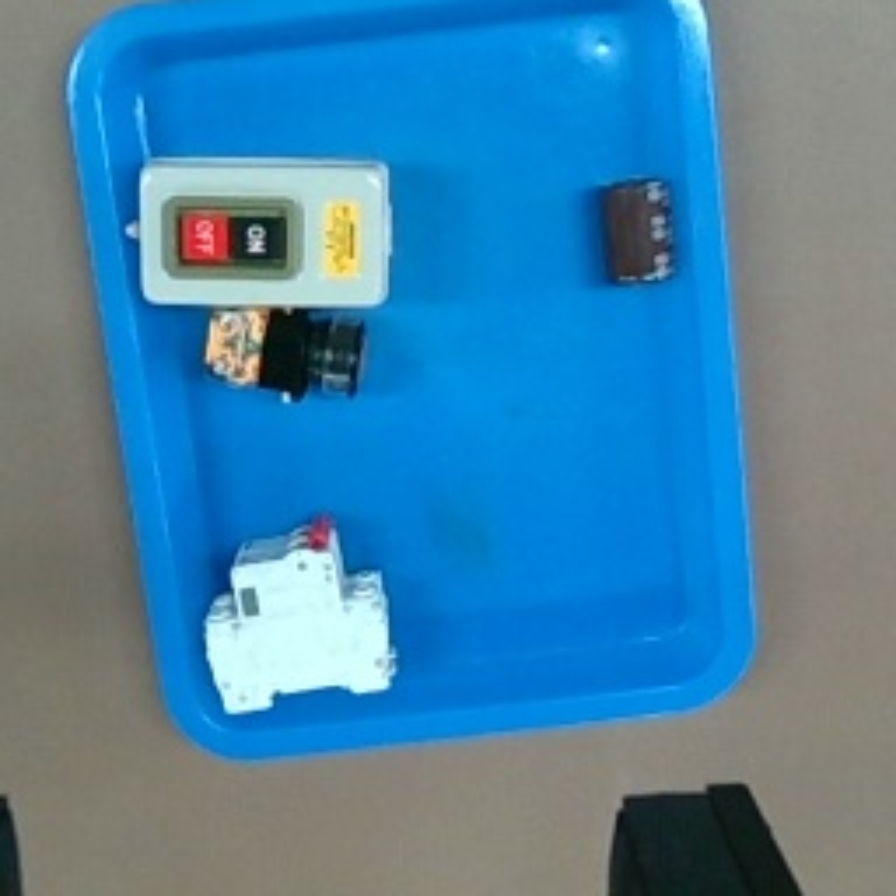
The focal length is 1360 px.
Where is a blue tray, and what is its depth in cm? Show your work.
Pixel: (526, 460)
Edge pixels: (112, 390), (728, 320)
Span in pixels = √((728 - 112)² + (390 - 320)²) = 620 px
True span ≈ 26.1 cm
Distance = focal length · true span / span in pixels = 1360 · 26.1 / 620 = 57.3 cm
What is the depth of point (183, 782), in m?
0.642
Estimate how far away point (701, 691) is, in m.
0.598
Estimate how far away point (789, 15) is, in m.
0.575
